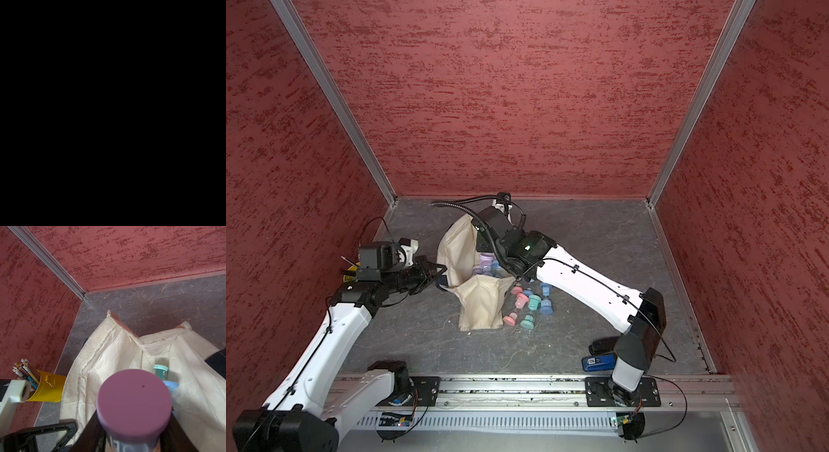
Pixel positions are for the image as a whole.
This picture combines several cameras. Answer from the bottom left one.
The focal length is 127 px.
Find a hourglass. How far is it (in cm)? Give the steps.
Pixel: (134, 400)
Endpoints: (96, 410), (172, 410)
Apparent size = 172 − 96 = 76 px
Physical size ≈ 4.1 cm
Depth = focal length × physical size ÷ apparent size = 127 × 4.1 ÷ 76 = 6.9 cm
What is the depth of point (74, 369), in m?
0.226
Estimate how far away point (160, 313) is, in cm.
46.8
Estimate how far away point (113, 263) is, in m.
0.529
